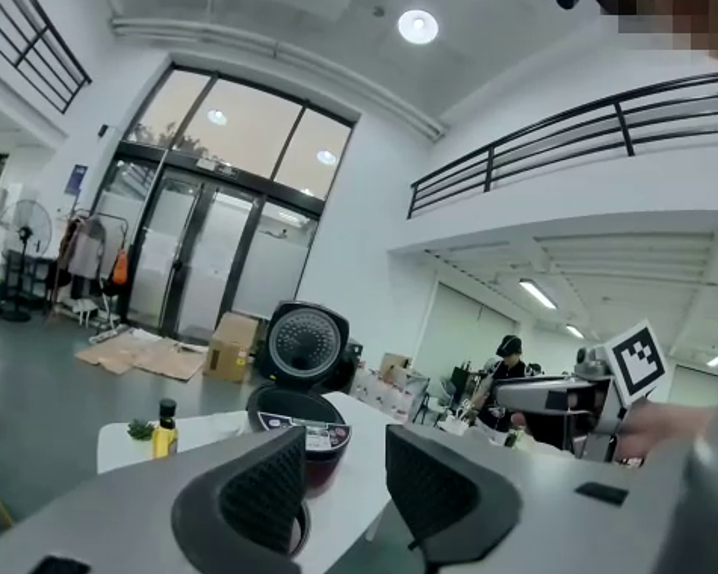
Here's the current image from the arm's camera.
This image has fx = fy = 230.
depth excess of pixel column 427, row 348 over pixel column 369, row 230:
0.59 m
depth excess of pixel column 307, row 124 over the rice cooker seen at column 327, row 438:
3.05 m
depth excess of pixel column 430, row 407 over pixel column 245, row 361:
0.85 m
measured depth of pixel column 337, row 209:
3.47 m
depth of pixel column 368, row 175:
3.63 m
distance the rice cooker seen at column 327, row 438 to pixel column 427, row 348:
4.16 m
